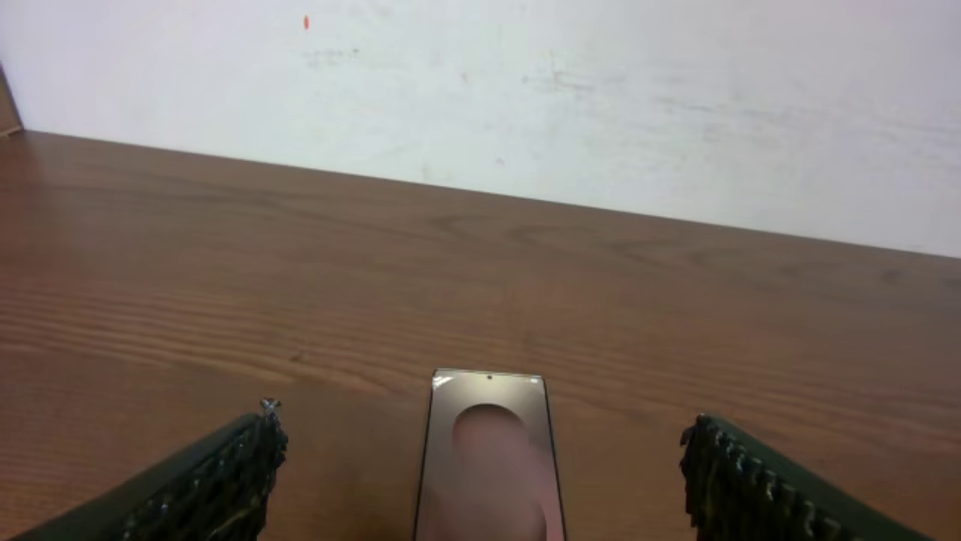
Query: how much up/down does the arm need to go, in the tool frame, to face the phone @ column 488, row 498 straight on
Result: 6.1 inches down
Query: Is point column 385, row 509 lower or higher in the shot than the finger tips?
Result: lower
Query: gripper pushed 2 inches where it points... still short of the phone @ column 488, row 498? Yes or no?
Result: yes
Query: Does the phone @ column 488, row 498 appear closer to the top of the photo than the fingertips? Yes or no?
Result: no
